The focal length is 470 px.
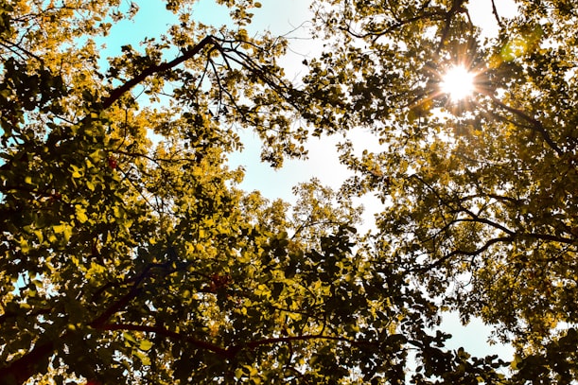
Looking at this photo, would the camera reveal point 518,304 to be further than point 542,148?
Yes

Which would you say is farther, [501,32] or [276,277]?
[501,32]

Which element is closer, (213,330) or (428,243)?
(213,330)

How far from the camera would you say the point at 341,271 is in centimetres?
672

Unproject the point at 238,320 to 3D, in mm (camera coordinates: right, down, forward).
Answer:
(-713, 1925, 7542)

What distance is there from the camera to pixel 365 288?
6856 millimetres

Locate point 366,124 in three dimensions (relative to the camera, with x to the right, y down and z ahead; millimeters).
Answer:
(1745, -1523, 10154)

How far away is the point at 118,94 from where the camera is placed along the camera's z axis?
8.76 m

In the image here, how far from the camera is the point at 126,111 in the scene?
9950 millimetres

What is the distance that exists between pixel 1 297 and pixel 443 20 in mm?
9616

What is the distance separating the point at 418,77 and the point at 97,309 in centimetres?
757

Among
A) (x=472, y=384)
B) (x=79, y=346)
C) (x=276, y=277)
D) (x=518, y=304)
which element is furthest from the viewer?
(x=518, y=304)

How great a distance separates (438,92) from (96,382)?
825cm

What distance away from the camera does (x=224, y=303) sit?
26.9ft

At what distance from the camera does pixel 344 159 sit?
1266 centimetres

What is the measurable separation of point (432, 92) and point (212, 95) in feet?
16.4

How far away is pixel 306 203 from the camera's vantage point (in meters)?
14.1

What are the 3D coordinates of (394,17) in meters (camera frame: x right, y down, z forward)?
(2.40, -3.97, 10.03)

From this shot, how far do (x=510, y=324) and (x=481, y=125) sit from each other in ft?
15.9

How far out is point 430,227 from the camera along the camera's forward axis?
39.7 ft

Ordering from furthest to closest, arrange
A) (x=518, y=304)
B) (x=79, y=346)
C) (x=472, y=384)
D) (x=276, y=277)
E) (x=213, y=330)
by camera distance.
1. (x=518, y=304)
2. (x=213, y=330)
3. (x=276, y=277)
4. (x=472, y=384)
5. (x=79, y=346)

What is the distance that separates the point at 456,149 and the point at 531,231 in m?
2.90

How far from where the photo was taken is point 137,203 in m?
9.50
